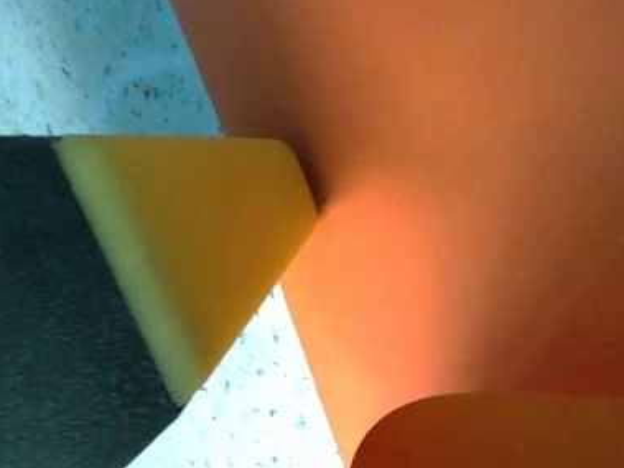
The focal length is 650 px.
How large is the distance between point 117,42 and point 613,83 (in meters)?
0.107

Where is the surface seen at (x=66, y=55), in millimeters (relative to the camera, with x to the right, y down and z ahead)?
(-59, -43, 162)

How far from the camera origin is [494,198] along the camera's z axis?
0.080m

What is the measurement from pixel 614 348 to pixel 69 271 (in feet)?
0.208

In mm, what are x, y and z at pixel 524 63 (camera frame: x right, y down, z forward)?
(24, -19, 72)

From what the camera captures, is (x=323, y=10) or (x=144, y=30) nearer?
(x=323, y=10)

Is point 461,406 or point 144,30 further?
point 144,30

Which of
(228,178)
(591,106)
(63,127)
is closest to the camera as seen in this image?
(591,106)

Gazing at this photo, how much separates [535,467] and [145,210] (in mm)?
58

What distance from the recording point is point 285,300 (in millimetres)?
123

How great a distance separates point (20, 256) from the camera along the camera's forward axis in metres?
0.073

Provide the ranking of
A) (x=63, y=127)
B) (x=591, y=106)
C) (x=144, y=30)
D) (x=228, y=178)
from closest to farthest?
(x=591, y=106) → (x=228, y=178) → (x=144, y=30) → (x=63, y=127)

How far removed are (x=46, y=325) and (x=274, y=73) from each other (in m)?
0.053

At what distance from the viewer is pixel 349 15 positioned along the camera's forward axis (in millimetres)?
89

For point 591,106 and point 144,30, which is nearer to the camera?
point 591,106

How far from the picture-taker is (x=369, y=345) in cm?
10.7

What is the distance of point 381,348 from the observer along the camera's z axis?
0.346ft

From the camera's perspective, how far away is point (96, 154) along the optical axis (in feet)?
0.242

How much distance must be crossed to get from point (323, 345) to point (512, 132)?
57mm

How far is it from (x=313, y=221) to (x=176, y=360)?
3.5 centimetres

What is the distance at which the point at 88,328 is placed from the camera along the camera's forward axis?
7.5 cm

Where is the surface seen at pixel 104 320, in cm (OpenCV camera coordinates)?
(-2.4, 1.0, 7.6)

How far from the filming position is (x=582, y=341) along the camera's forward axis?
7.5 cm
